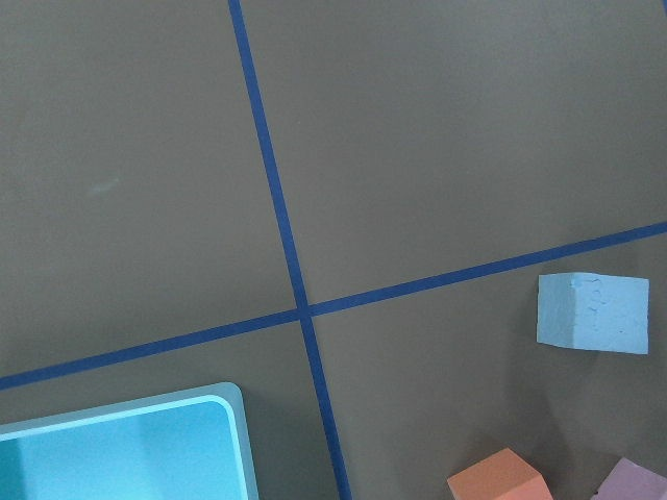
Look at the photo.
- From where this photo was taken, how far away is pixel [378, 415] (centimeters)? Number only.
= 41.6
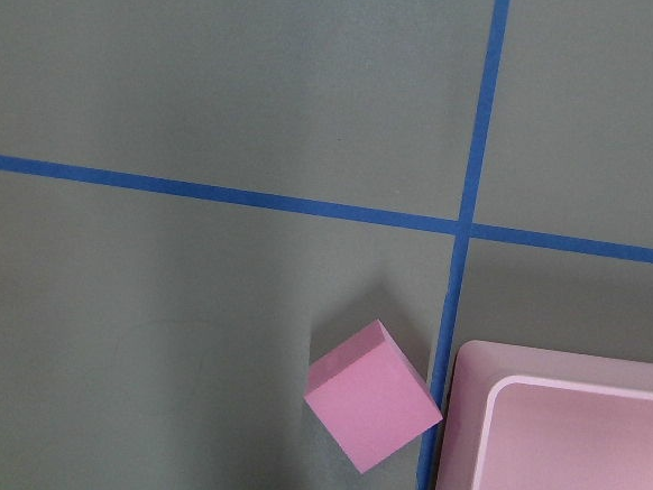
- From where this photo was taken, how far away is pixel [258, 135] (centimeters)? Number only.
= 35.6
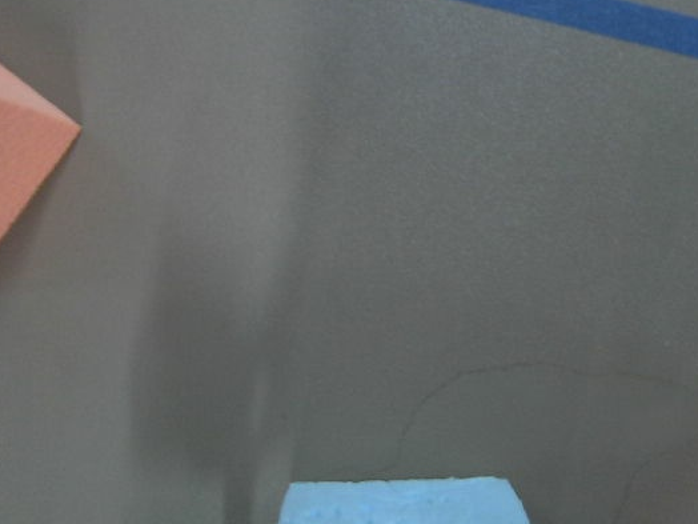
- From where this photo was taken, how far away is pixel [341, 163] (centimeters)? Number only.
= 16.8
